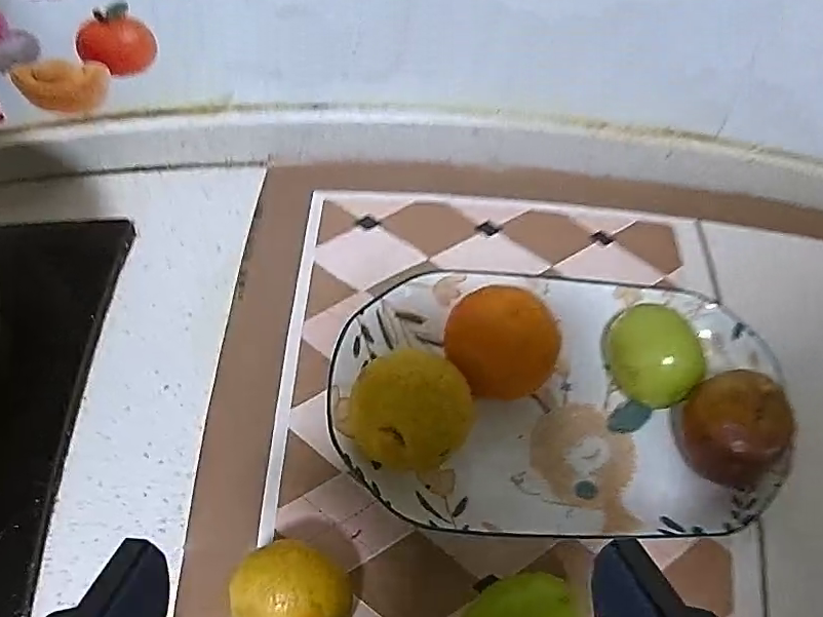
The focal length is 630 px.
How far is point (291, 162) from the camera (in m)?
0.46
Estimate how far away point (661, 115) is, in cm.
39.9
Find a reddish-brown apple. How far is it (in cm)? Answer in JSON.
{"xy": [736, 426], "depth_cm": 28.3}
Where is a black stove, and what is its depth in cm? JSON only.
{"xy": [44, 332], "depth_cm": 38.7}
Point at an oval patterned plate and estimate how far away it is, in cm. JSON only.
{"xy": [578, 512], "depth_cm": 31.2}
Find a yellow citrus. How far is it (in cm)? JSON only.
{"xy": [410, 410], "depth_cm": 29.0}
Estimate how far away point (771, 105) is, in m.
0.37
